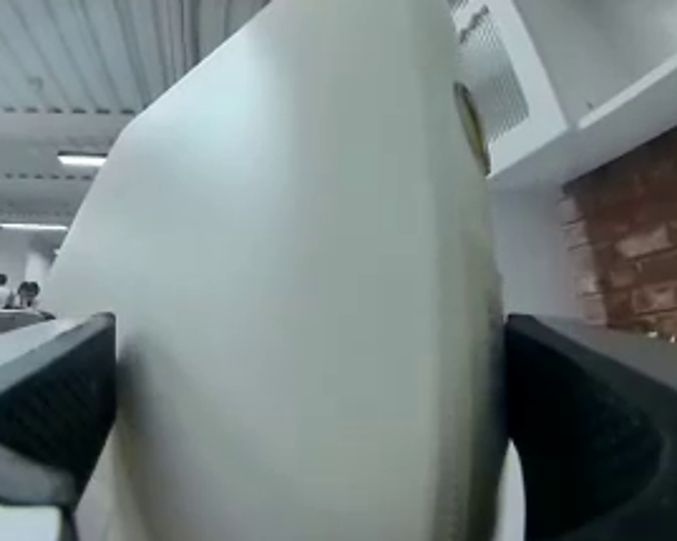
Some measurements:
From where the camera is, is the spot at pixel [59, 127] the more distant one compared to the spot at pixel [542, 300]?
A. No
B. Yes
B
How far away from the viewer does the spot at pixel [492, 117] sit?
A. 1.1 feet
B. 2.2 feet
B
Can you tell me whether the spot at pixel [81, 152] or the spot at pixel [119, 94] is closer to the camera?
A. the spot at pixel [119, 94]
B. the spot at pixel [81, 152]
A
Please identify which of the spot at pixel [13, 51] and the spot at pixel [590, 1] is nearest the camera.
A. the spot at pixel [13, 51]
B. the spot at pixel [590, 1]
B
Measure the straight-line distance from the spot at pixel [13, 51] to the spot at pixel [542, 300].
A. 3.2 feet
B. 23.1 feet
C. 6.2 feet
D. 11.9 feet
D
